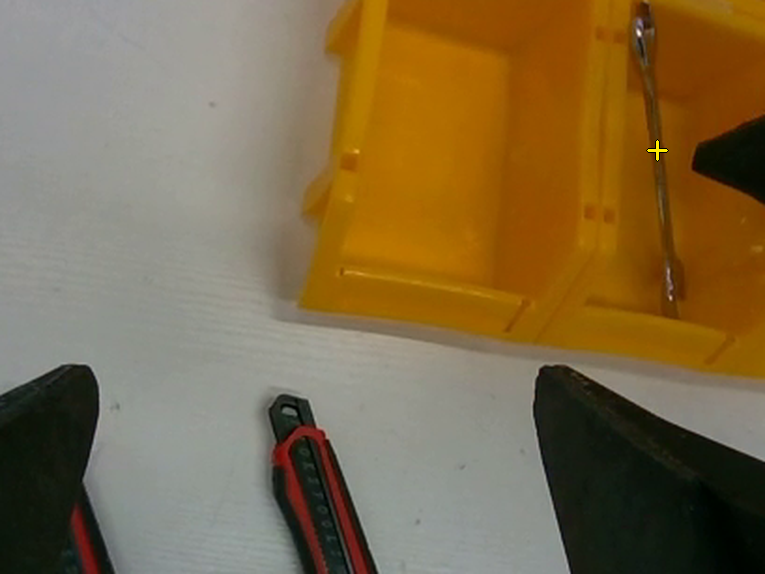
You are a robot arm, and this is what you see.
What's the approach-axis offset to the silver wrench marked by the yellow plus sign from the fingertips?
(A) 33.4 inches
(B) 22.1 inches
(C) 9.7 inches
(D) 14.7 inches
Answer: (C)
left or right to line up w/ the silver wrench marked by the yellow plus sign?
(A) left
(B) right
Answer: (B)
